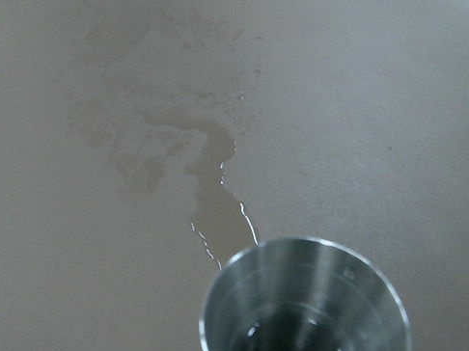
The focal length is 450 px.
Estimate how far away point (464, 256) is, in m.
0.260
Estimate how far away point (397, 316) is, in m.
0.102
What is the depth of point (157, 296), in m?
0.234
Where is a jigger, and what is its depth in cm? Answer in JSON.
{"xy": [305, 334], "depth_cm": 13.1}
